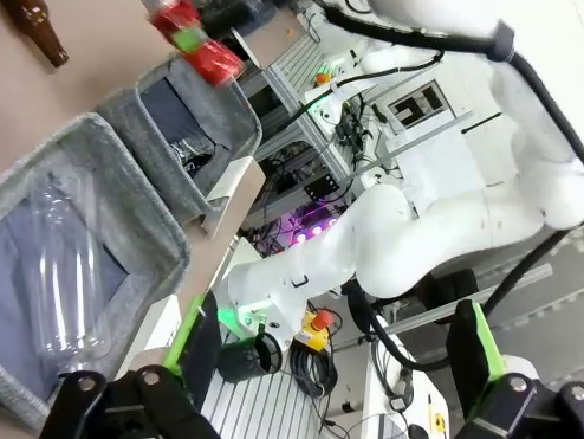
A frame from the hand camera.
the depth at the red can at [195, 33]? -> roughly 0.410 metres
Under 1 metre from the camera, the basket at [216, 122]? Yes or no? -> yes
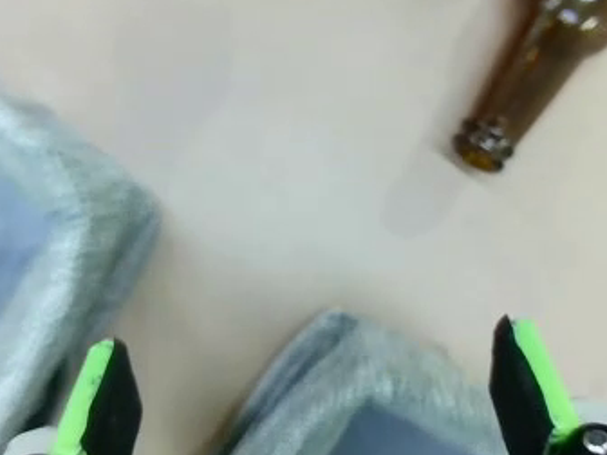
the depth at the spot at pixel [434, 232]? -> roughly 0.231 metres
Under 0.15 metres from the camera, the brown bottle at [569, 11]? Yes or no? -> no
